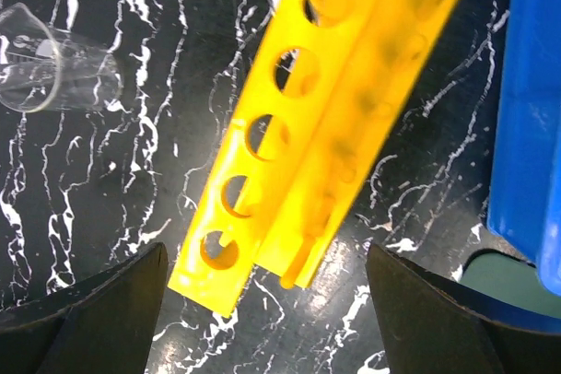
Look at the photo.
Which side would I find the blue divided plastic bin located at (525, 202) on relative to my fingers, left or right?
right
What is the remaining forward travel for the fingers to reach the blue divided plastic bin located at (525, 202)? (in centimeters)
about 4.2 centimeters
